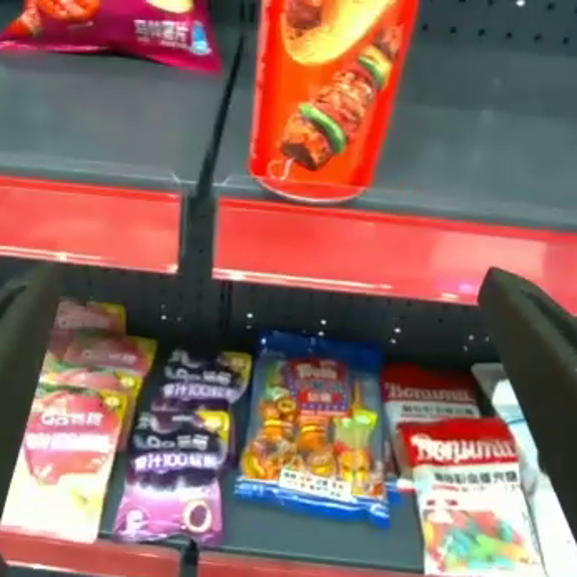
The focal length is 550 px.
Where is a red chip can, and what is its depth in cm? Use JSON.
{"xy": [335, 42], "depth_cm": 21.3}
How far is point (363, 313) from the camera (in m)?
0.698
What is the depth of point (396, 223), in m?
0.255
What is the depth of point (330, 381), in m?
0.654
